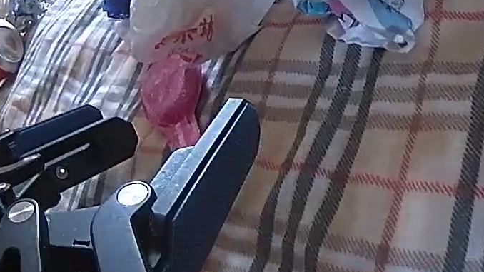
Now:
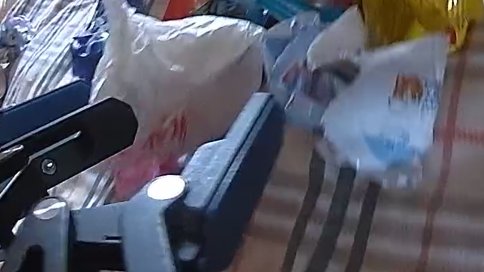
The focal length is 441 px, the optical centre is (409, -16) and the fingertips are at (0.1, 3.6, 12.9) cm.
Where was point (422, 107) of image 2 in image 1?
out of view
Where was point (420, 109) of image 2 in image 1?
out of view
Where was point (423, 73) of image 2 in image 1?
out of view
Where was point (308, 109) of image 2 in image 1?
out of view
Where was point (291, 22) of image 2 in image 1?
out of view
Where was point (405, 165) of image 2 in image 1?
[401, 31]
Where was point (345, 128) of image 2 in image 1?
out of view
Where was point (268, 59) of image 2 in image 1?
out of view
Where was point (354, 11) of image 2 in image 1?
out of view
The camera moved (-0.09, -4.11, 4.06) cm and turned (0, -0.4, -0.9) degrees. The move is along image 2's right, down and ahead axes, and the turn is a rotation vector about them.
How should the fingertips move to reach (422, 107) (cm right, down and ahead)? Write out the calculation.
In image 1: out of view, so can't triangulate
Depth by eye: about 12.7 cm
Right of the camera = (x - centre x) * depth / focal length = (422 - 409) * 12.7 / 441 = 0.4 cm
Down from the camera = (y - centre y) * depth / focal length = (107 - (-16)) * 12.7 / 441 = 3.5 cm
From the fingertips = (right, down, depth) - fingertips = (0.4, 3.5, 12.7) - (0.1, 3.6, 12.9) = (0.3, -0.1, -0.2) cm
Between the fingers? yes
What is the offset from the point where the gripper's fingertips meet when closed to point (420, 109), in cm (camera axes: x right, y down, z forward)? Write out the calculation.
In image 1: out of view, so can't triangulate
Depth by eye: about 12.8 cm
Right of the camera = (x - centre x) * depth / focal length = (420 - 409) * 12.8 / 441 = 0.3 cm
Down from the camera = (y - centre y) * depth / focal length = (109 - (-16)) * 12.8 / 441 = 3.6 cm
From the fingertips = (right, down, depth) - fingertips = (0.3, 3.6, 12.8) - (0.1, 3.6, 12.9) = (0.2, 0.0, -0.1) cm
Between the fingers? yes
